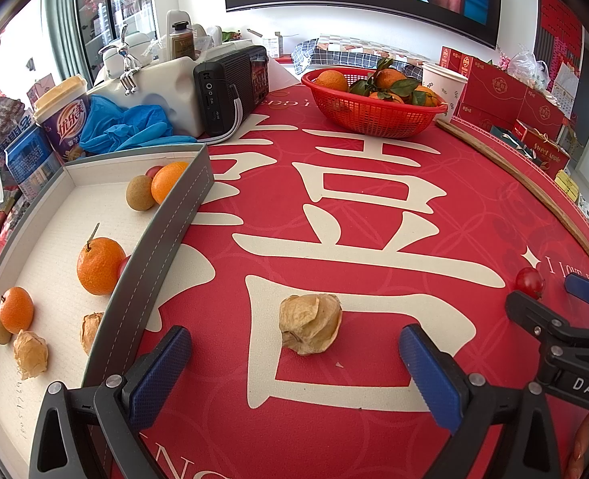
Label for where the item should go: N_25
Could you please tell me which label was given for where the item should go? N_25
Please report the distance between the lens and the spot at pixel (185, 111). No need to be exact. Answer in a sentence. The camera sees the spot at pixel (185, 111) at a depth of 218mm.
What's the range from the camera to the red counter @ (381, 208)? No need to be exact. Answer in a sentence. Along the camera's viewing axis, the red counter @ (381, 208) is 169mm out.
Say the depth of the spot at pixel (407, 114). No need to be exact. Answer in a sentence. The range from the camera to the spot at pixel (407, 114) is 198mm.
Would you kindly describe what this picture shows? A gripper's dark fingers reach over a red surface with large cream characters, where a papery tan husk sits near a tray of fruit, with a red basket of oranges and various items behind.
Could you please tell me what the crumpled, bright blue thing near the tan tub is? It looks like a blue disposable glove.
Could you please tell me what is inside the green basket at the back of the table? The basket is red; it holds orange citrus fruits.
